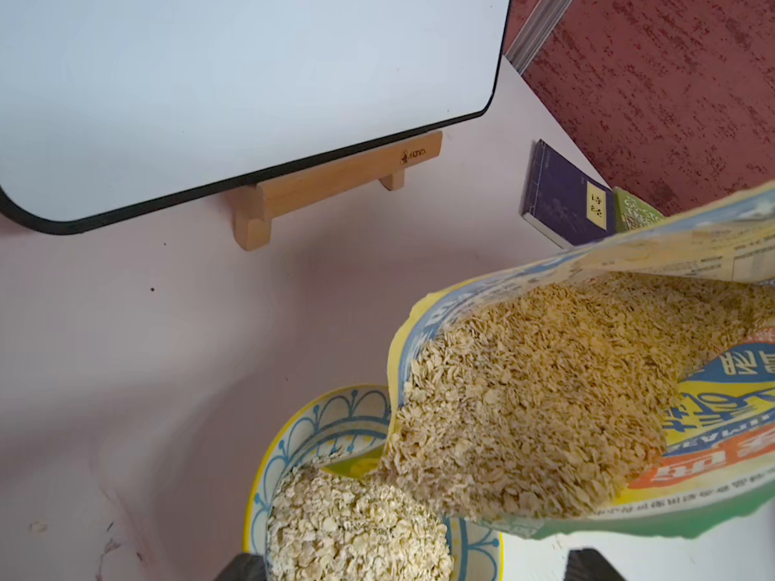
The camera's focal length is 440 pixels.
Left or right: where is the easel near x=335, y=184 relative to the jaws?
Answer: Left.
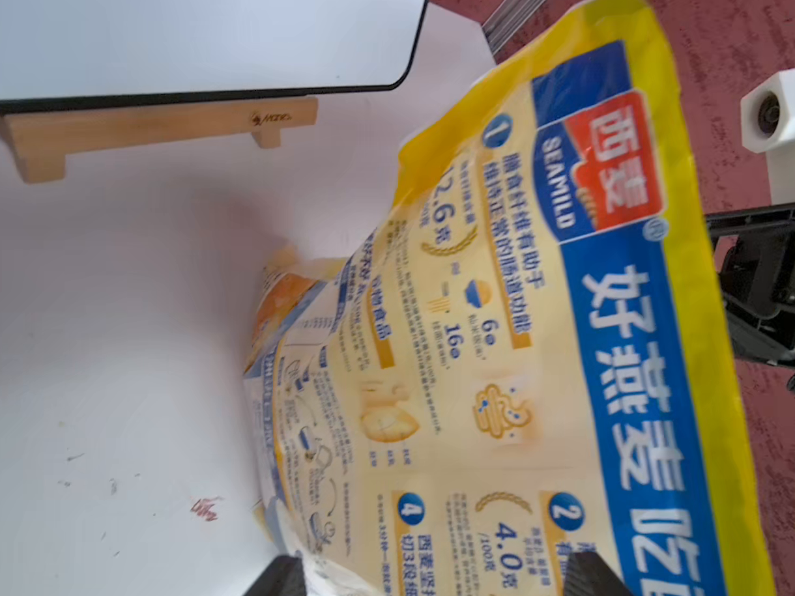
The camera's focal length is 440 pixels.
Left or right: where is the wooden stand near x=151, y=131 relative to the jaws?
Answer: Left.
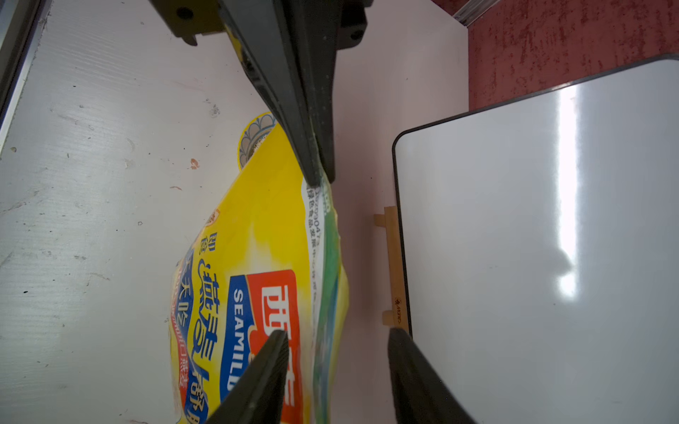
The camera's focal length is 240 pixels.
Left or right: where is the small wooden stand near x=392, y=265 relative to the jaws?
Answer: Right.
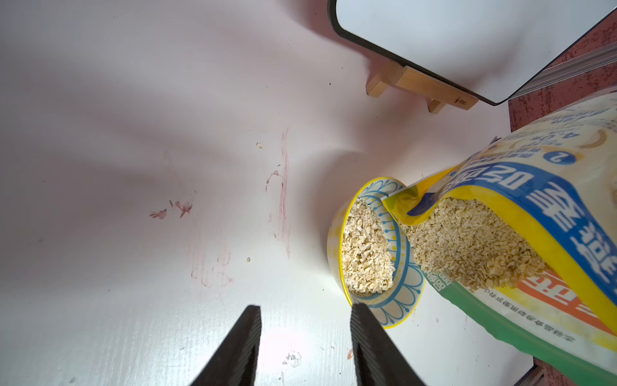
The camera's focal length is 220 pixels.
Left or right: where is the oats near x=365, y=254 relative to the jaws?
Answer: Right.
